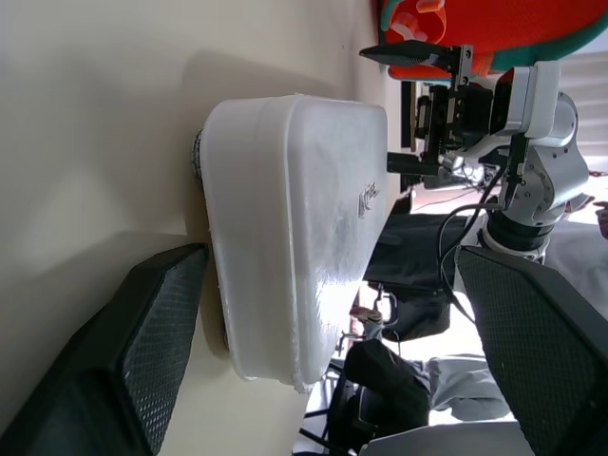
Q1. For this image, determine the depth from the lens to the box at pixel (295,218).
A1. 3.5in

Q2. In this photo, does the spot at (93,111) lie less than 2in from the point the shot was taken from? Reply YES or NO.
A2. NO

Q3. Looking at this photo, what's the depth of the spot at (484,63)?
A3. 17.2in

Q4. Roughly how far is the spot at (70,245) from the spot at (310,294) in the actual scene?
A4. 2.2in

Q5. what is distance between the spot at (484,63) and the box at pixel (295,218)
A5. 17.9in

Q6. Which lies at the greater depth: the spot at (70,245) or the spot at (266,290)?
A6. the spot at (266,290)

